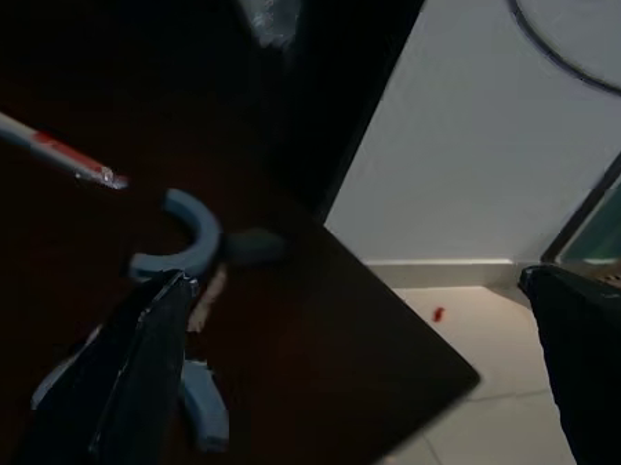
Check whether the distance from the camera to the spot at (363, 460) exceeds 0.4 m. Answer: No
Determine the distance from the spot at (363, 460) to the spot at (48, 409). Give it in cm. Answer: roughly 17.4 cm
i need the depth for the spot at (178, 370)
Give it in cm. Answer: 10.0 cm or so.
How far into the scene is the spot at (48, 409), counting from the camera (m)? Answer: 0.070 m or so.
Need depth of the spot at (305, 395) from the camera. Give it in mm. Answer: Looks like 236 mm.
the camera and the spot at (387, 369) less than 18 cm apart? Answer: No
